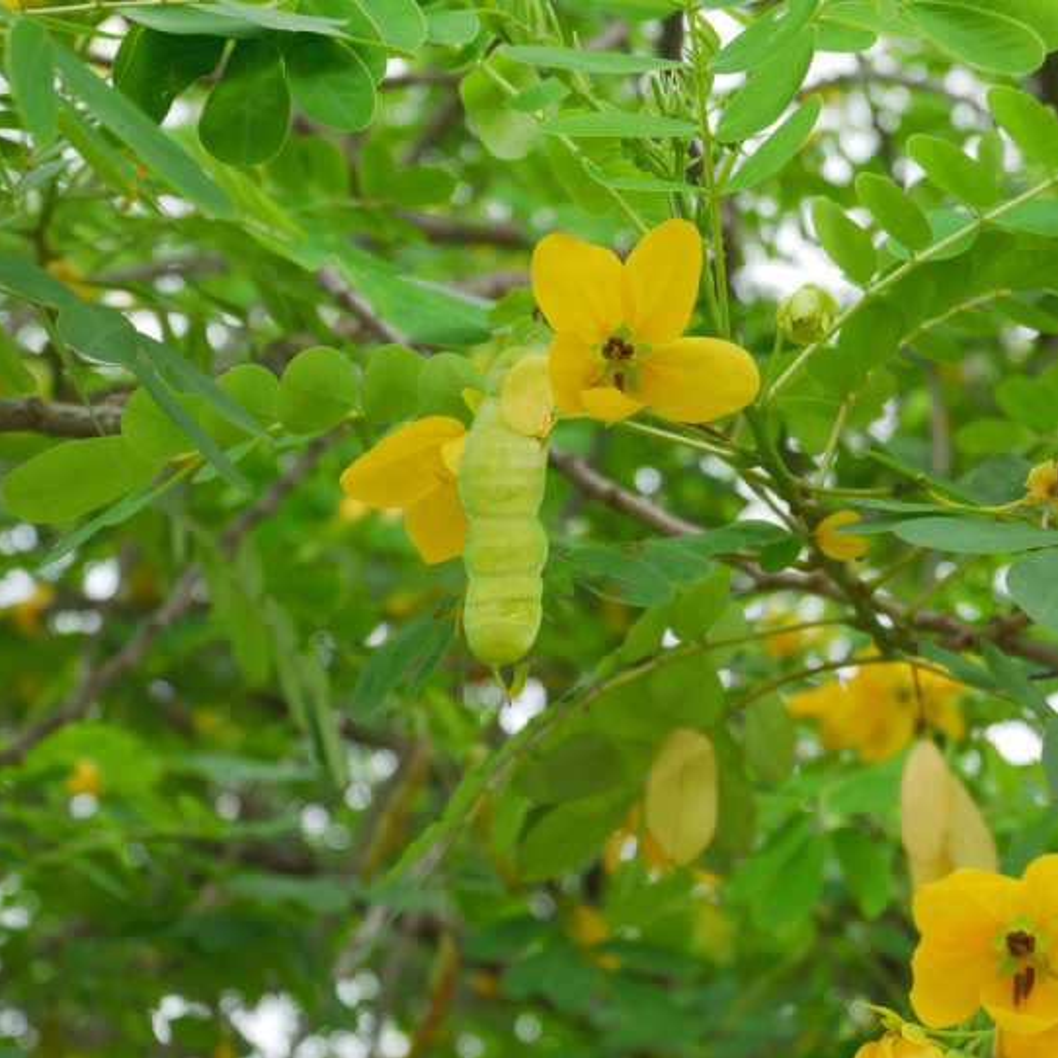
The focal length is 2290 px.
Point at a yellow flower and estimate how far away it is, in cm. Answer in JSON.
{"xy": [1023, 945], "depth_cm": 41.0}
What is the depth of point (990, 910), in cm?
41.1
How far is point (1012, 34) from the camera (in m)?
0.44
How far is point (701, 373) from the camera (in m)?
0.42
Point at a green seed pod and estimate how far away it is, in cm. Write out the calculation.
Position in the image: (502, 535)
Endpoints: (494, 397), (504, 664)
Apparent size = sqrt((504 - 494)^2 + (664 - 397)^2) = 267 px
Actual size ≈ 4.7 cm
Distance = focal length * actual size / apparent size = 2290 * 4.7 / 267 = 40.3 cm
